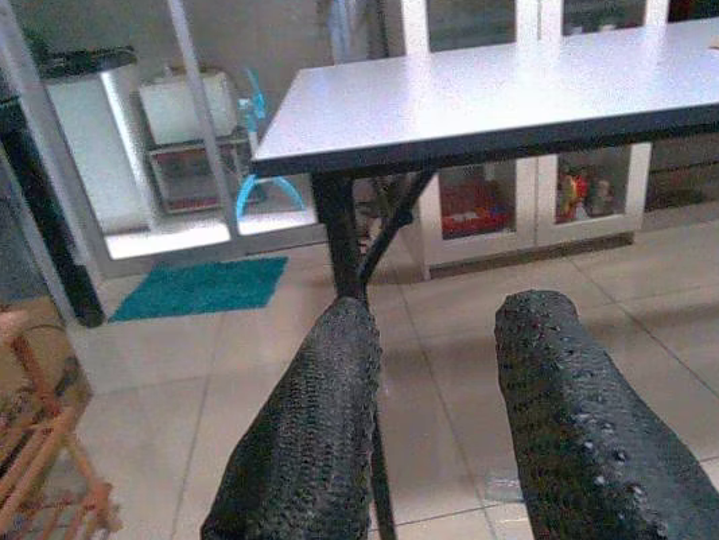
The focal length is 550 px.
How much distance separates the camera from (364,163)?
1.639 ft

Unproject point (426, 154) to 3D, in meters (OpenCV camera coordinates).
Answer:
(0.060, -0.105, 0.495)

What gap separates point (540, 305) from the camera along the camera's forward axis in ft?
0.299

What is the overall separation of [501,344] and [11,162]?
1648 mm

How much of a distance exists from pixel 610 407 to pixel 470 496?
96.6 centimetres

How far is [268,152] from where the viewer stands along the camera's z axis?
507 millimetres

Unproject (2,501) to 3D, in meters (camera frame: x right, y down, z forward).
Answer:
(-0.496, 0.323, 0.783)

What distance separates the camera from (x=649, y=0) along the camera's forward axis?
4.521 feet

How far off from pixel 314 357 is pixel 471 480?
980 millimetres

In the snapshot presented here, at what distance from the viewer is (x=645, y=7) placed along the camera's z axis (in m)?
1.390

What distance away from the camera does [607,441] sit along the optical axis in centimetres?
5.9

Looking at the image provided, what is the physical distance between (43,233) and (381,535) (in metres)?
1.258

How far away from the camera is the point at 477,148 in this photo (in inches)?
19.34

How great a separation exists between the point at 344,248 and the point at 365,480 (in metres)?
0.507

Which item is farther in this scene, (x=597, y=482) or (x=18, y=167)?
(x=18, y=167)

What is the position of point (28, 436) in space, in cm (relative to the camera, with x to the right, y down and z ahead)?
(-54.5, 27.6, 92.7)

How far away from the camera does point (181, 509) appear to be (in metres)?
1.003

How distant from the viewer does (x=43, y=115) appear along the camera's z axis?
5.391ft

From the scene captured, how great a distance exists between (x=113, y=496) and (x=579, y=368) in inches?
46.32
